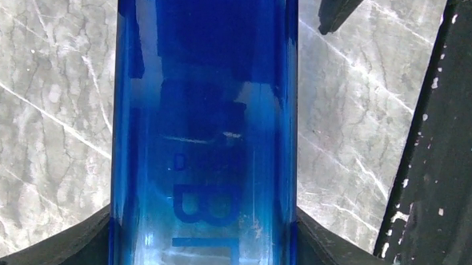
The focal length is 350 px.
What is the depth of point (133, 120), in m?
0.10
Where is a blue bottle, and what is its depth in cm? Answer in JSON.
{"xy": [202, 243], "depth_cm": 10.1}
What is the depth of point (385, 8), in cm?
19.7
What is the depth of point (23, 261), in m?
0.08
